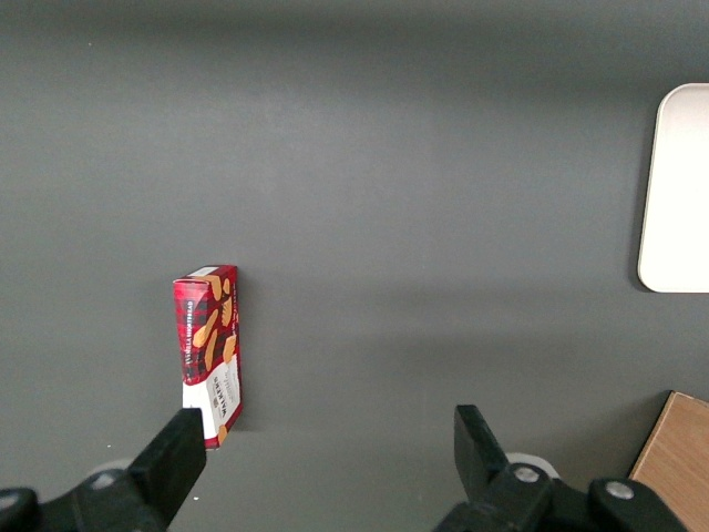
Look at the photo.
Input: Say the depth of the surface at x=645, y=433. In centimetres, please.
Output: Approximately 58.6 cm
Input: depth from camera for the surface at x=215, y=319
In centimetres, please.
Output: Approximately 48.1 cm
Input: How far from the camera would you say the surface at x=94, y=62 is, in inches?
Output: Approximately 19.8 in
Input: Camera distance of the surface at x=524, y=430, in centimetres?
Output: Approximately 58.6 cm
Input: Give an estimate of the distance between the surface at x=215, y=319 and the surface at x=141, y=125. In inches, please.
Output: Approximately 10.0 in
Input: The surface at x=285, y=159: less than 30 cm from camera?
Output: No
